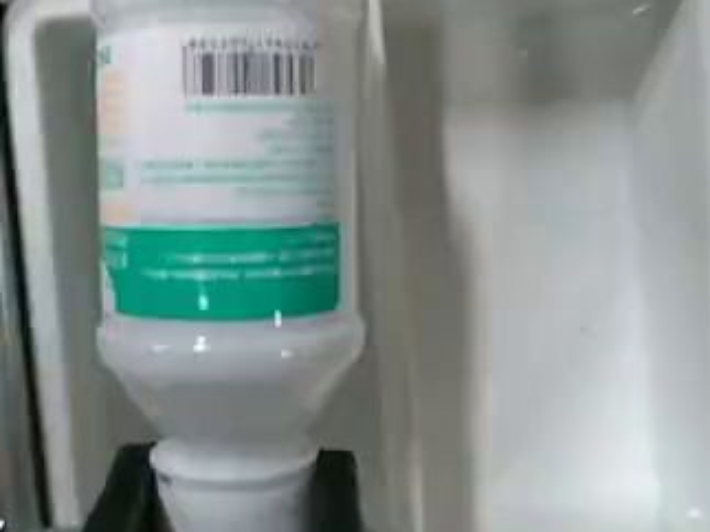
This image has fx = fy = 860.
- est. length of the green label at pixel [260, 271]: 3.6 centimetres
